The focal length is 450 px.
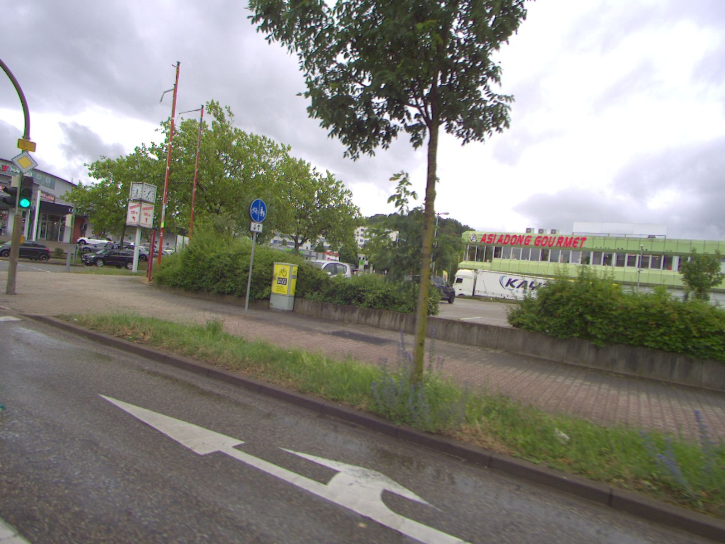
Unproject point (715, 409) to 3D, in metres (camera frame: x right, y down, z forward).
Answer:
(5.65, 2.11, 7.21)

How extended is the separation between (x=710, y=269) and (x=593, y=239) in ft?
99.2

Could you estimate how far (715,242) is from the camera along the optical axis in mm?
45235

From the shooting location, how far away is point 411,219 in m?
6.03

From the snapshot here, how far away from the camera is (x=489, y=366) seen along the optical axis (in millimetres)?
8772

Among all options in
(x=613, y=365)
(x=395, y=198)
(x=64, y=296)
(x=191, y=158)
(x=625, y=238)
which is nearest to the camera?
(x=395, y=198)

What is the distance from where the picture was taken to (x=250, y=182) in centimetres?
3347

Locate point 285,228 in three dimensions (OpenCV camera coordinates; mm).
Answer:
(-6382, -3478, 36969)

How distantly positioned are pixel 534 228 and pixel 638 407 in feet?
170

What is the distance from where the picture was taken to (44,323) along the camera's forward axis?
28.4 ft

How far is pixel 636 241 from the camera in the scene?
4847 cm

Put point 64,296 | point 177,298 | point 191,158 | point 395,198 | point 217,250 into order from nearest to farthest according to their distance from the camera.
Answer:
point 395,198 < point 64,296 < point 177,298 < point 217,250 < point 191,158

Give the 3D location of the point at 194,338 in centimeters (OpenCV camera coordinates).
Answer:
(-283, 107, 742)

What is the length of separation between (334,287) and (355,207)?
31.3 m

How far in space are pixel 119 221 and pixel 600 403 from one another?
159 ft

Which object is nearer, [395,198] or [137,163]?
[395,198]

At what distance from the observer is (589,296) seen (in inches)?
388

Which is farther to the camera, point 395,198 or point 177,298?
point 177,298

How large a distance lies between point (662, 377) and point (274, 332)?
812cm

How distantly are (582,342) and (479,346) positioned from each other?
2.27 m

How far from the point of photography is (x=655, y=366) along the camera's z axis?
9217 mm

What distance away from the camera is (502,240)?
55.6 meters
